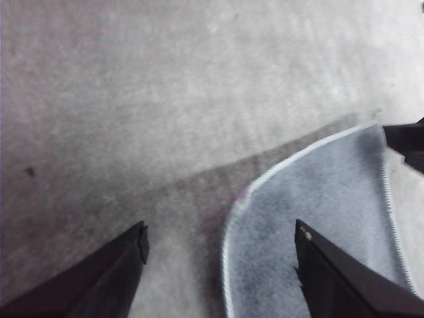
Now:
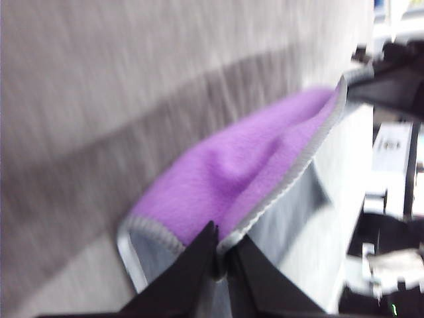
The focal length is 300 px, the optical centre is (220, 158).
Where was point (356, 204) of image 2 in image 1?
out of view
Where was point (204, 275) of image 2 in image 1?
on the gripper
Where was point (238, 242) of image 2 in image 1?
on the gripper
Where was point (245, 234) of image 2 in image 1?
on the gripper
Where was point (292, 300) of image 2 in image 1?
on the gripper
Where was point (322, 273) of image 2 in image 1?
out of view
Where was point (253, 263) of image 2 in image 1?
on the gripper
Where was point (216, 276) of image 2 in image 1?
on the gripper
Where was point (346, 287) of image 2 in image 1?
out of view
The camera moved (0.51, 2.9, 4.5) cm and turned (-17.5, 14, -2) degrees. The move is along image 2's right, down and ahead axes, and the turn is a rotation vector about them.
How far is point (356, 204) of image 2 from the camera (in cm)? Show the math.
In image 1: out of view, so can't triangulate
Depth ≈ 61.3 cm
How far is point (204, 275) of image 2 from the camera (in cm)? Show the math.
In image 1: it moves with the camera, so can't triangulate
Depth ≈ 8.5 cm
